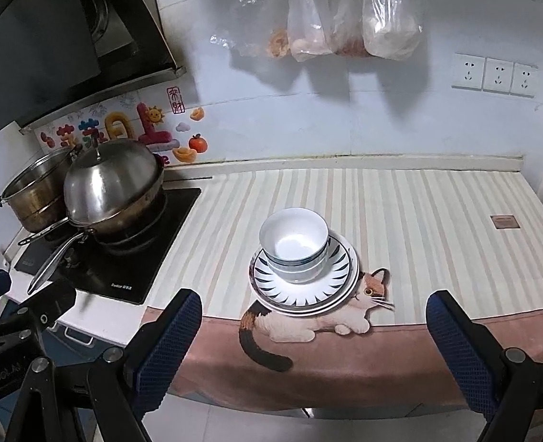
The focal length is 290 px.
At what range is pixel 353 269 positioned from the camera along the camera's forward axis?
52.3 cm

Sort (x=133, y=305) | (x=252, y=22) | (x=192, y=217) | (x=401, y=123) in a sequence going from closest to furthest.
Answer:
(x=252, y=22) → (x=133, y=305) → (x=401, y=123) → (x=192, y=217)

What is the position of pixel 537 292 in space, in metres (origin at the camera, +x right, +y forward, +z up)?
(0.531, 0.407, -0.155)

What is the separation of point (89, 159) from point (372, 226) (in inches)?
27.56

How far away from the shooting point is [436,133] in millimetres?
692

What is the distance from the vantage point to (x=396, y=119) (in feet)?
2.28

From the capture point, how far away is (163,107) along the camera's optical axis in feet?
2.59

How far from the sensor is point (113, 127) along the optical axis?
2.835ft

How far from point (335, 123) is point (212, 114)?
0.34 metres

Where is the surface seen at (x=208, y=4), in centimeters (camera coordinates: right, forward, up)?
(-17.3, 55.9, 51.1)

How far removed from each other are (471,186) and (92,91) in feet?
3.64

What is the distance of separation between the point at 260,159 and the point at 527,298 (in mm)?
783

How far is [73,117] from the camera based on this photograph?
2.804ft

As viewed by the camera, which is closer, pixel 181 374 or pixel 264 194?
pixel 181 374

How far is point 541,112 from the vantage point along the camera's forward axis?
53.4 cm

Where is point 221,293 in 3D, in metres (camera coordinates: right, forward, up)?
(-0.104, 0.590, -0.148)

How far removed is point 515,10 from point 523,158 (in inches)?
18.59

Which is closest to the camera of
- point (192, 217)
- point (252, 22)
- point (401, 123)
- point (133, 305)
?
point (252, 22)

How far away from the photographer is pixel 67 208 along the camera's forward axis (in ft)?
2.04

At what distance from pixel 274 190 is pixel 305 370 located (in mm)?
499

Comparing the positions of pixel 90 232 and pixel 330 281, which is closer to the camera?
pixel 330 281

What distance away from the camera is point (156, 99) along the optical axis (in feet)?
2.53

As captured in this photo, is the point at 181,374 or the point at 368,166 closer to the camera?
the point at 181,374
